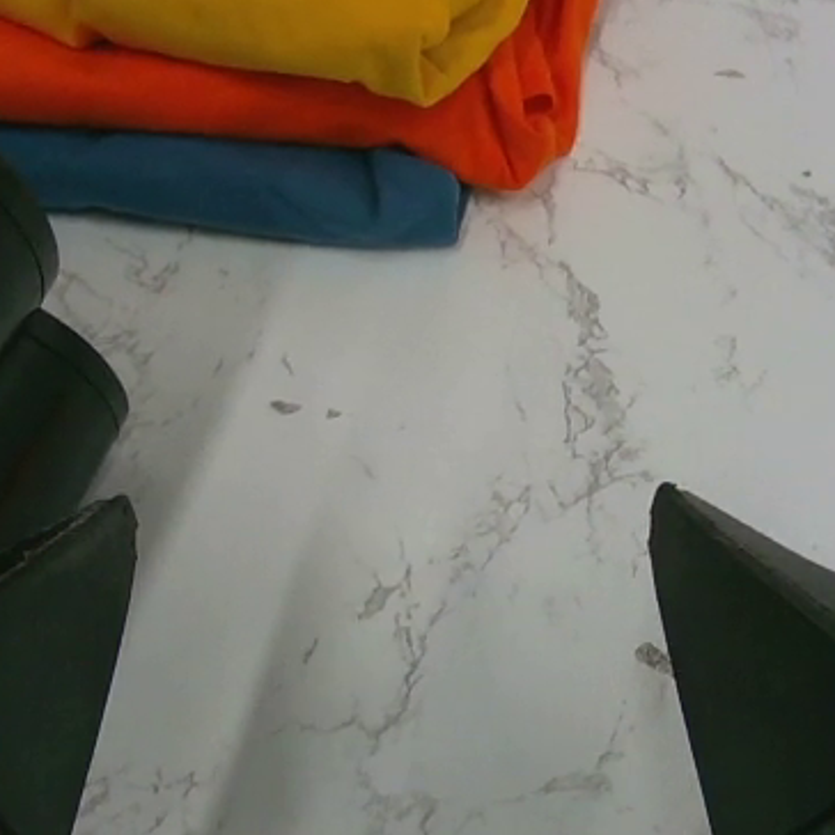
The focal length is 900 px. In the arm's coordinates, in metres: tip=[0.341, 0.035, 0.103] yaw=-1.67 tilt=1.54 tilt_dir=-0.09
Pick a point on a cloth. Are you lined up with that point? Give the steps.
Cloth: at (278, 191)
Spot straight below the gripper: (390, 709)
Gap right in the picture: about -0.038 m
Gap up in the picture: about 0.158 m
Picture right, in the arm's axes = (cos(yaw), sin(yaw)) = (cos(-1.67), sin(-1.67)) = (-0.099, -0.995)
Picture up, in the arm's axes = (-sin(yaw), cos(yaw)) = (0.995, -0.099)
Move = gap right * picture right + gap up * picture up = -0.038 * (-0.099, -0.995) + 0.158 * (0.995, -0.099) = (0.161, 0.022) m
Target = tip + move = (0.341, 0.035) + (0.161, 0.022) = (0.502, 0.057) m
Length of the move = sqrt(0.161^2 + 0.022^2) = 0.162 m
Lined up (within 0.02 m)? 0.162 >= 0.02, so no
